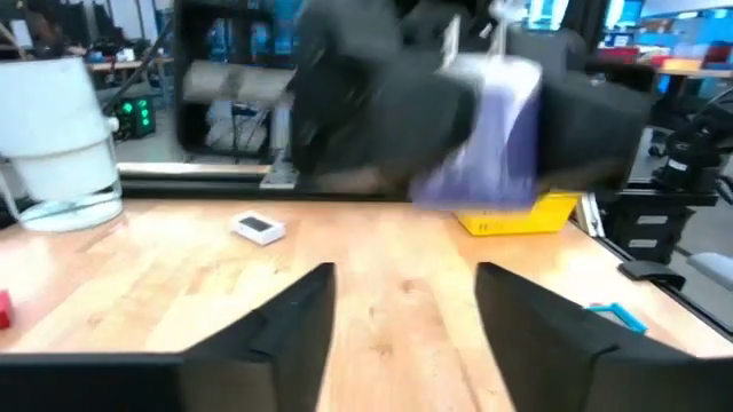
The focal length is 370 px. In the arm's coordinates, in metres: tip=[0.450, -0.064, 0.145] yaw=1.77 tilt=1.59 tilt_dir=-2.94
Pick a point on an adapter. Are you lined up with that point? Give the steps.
Adapter: at (493, 136)
Where the gripper would land if lowered vertically: below the image
Error right in the image ≈ 0.017 m
Error up in the image ≈ -0.011 m, ignoring height (the point only appears above the landing spot because of the viewpoint)
Image right, in the arm's axes = (cos(yaw), sin(yaw)) = (cos(1.77), sin(1.77)) = (-0.198, 0.980)
Image up, in the arm's axes = (-sin(yaw), cos(yaw)) = (-0.980, -0.198)
Move = error right × image right + error up × image up = 0.017 × (-0.198, 0.980) + (-0.011) × (-0.980, -0.198) = (0.007, 0.019) m
Target = tip + move = (0.450, -0.064) + (0.007, 0.019) = (0.457, -0.045) m
Length of the move = √(0.007² + 0.019²) = 0.02025 m
Lined up (within 0.02 m)? 0.02025 ≥ 0.02, so no
